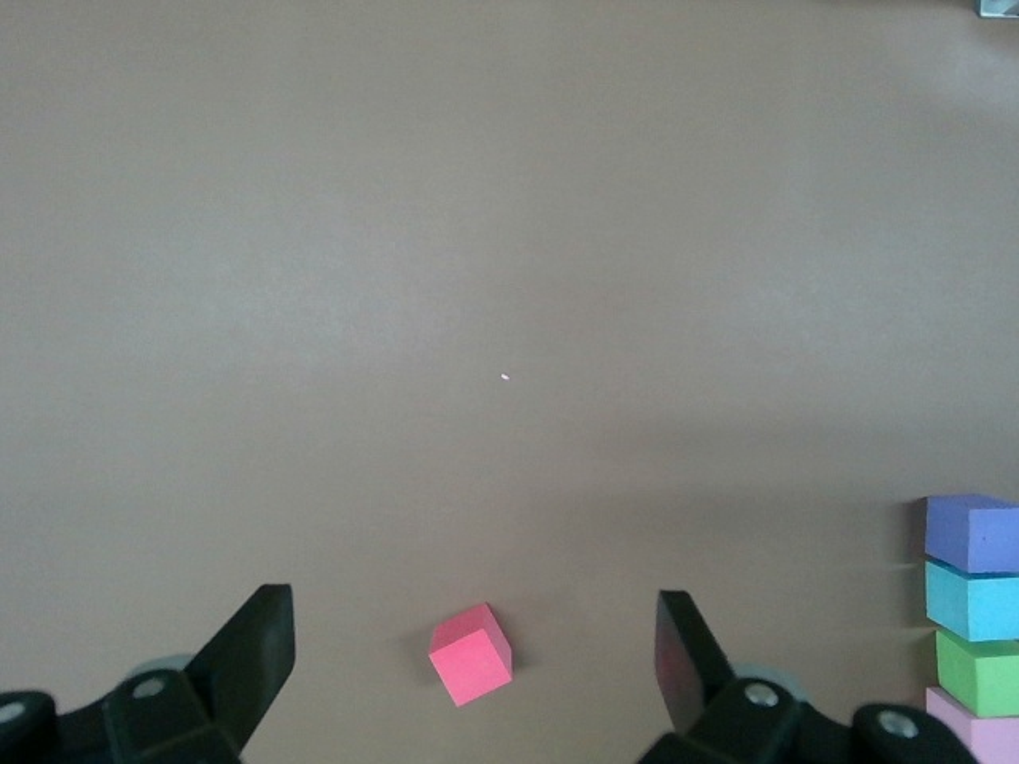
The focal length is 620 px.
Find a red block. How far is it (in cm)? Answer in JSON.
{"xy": [472, 654], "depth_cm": 58.6}
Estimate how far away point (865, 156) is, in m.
0.623
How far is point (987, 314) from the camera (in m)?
0.634
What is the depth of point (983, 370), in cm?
63.8
